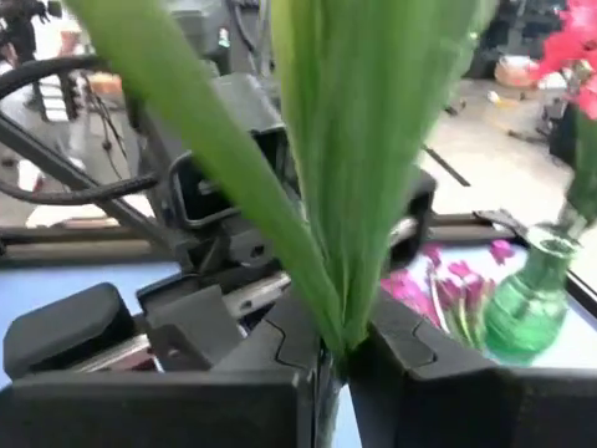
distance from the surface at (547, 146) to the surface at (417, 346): 3833 millimeters
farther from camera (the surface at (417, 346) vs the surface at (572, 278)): The surface at (572, 278)
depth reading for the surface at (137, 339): 161 millimeters
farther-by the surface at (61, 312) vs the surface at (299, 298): 62 millimeters
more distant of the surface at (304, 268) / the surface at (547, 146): The surface at (547, 146)
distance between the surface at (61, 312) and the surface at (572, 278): 572 millimeters
